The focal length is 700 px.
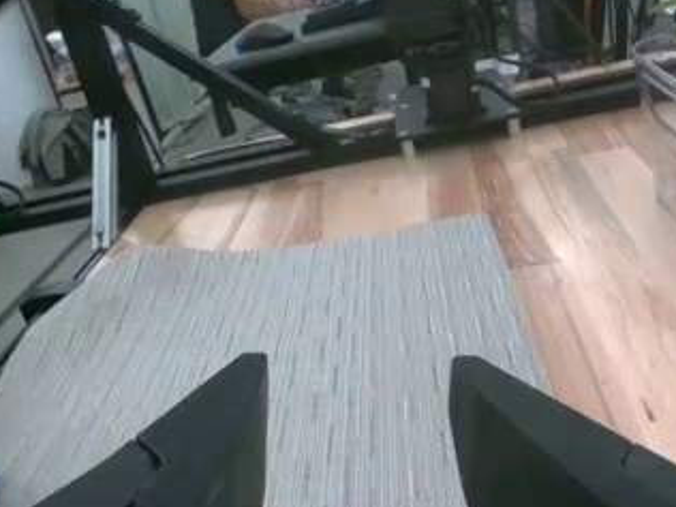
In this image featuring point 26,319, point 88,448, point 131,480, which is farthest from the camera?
point 26,319

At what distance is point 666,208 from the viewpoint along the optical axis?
19.52 inches

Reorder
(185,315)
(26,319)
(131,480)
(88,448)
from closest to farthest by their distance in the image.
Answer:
(131,480)
(88,448)
(185,315)
(26,319)

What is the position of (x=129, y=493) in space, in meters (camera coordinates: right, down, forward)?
(-0.019, 0.022, 0.062)

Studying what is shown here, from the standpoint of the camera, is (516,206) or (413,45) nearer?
(516,206)

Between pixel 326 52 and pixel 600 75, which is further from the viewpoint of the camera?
pixel 326 52

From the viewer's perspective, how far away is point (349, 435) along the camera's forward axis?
350mm

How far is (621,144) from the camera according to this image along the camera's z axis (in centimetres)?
61.9

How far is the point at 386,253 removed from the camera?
0.529 meters

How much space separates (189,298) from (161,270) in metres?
0.073

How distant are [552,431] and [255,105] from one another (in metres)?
0.709

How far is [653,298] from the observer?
0.404 m

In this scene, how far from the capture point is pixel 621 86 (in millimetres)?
717

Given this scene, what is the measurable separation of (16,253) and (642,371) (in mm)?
690

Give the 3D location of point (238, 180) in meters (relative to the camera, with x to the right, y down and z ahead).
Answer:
(-0.114, -0.082, 0.787)

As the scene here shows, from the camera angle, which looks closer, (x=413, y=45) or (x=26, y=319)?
(x=26, y=319)

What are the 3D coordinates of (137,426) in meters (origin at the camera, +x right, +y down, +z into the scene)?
(-0.114, 0.099, 0.389)

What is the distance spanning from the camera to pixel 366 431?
34.9 cm

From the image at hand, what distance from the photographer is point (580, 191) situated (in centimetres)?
55.3

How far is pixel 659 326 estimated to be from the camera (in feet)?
1.242

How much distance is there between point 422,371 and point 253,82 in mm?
891

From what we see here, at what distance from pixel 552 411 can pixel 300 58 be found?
1.129m

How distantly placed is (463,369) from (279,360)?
0.333 metres
